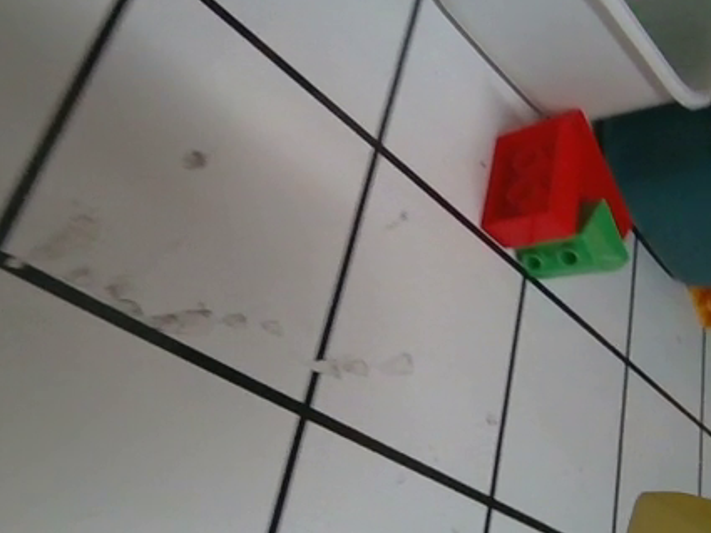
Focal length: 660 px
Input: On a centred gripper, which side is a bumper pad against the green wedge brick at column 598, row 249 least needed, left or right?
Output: left
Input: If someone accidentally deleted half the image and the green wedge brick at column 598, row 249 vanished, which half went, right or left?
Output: right
